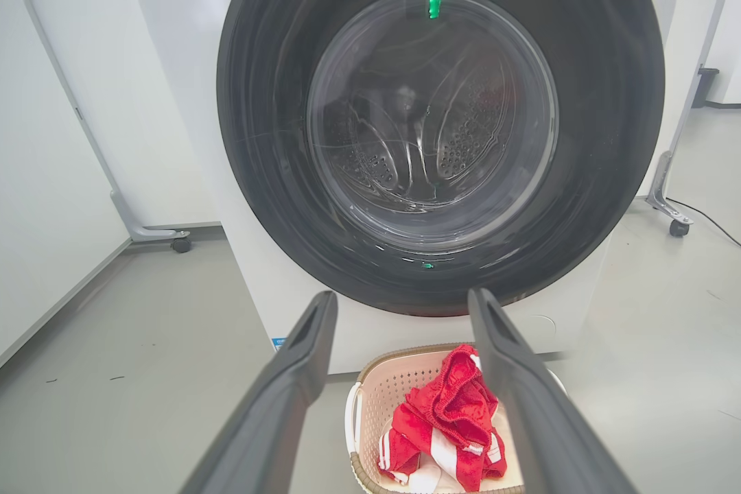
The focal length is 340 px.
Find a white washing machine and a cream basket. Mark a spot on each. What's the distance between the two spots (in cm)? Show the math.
White washing machine: pixel (424, 131), depth ≈ 45.9 cm
Cream basket: pixel (400, 371), depth ≈ 53.5 cm
Gap in the image plane ≈ 35.6 cm
Depth gap = 53.5 − 45.9 = 7.6 cm
Total distance = √(gap in the image plane² + depth gap²) = √(35.6² + 7.6²) = 36.4 cm
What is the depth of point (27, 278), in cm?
72.5
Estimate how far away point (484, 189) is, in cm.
48.7
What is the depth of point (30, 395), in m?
0.647
